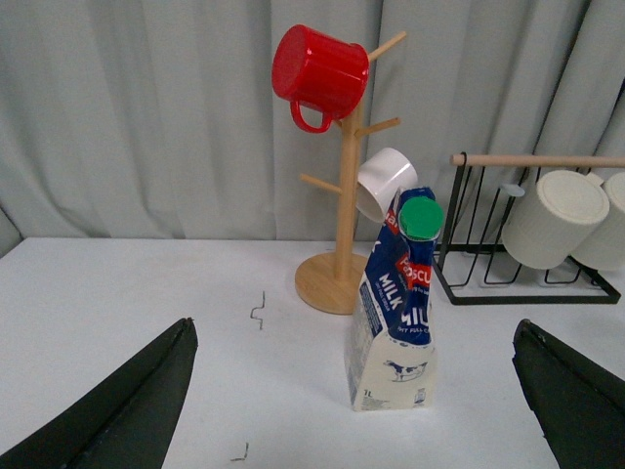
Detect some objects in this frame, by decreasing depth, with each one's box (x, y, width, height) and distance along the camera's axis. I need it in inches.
1. black dish rack: [433, 152, 192, 153], 21.7 in
2. wooden mug tree: [295, 31, 111, 284], 20.4 in
3. white mug: [356, 148, 62, 75], 18.2 in
4. white mug: [571, 172, 54, 99], 17.9 in
5. white mug: [502, 170, 107, 100], 16.2 in
6. red mug: [271, 24, 98, 109], 13.6 in
7. milk carton: [345, 188, 97, 223], 12.7 in

